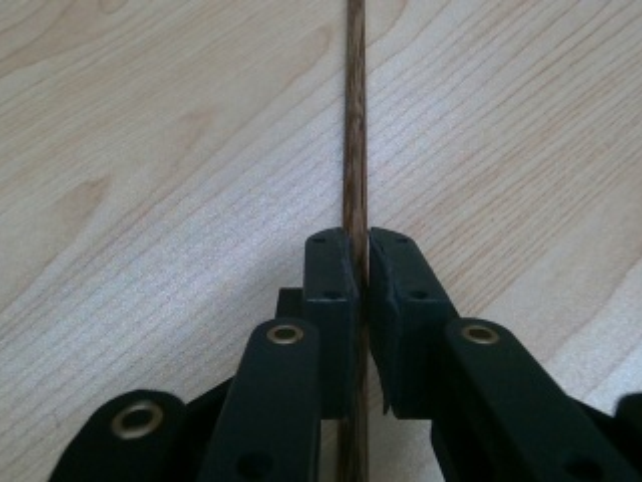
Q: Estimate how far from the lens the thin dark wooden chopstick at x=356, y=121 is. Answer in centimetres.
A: Its depth is about 12.8 centimetres.
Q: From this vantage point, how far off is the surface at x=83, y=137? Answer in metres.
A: It's roughly 0.126 metres from the lens.
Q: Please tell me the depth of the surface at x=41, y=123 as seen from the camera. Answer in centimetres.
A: Its depth is about 12.7 centimetres.
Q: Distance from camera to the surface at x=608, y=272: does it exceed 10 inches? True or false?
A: false
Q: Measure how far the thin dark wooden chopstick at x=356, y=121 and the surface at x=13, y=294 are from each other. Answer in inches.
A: ~4.1 inches
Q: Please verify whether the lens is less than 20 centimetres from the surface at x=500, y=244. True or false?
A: true
